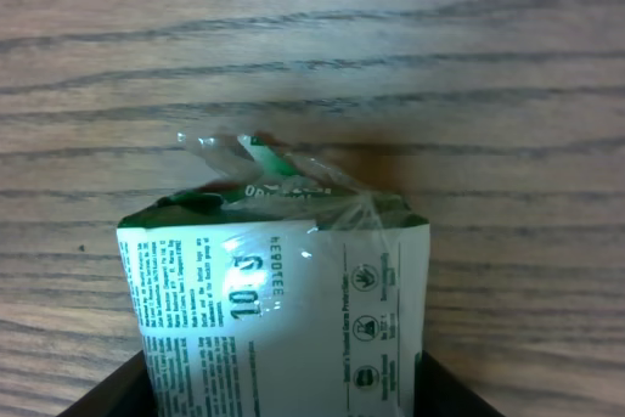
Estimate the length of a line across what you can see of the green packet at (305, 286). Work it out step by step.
Physical size ≈ 5.0 cm
Endpoints: (130, 286), (424, 286)
Size in pixels = 424 − 130 = 294 px
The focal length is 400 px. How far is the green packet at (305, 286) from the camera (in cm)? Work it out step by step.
Distance from the camera = focal length × physical size ÷ size in pixels = 400 × 5.0 ÷ 294 = 6.8 cm
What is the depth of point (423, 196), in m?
0.091
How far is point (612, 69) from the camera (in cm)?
8.3
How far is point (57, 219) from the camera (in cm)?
10.0
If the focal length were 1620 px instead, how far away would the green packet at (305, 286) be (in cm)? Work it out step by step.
Distance from the camera = focal length × physical size ÷ size in pixels = 1620 × 5.0 ÷ 294 = 27.6 cm
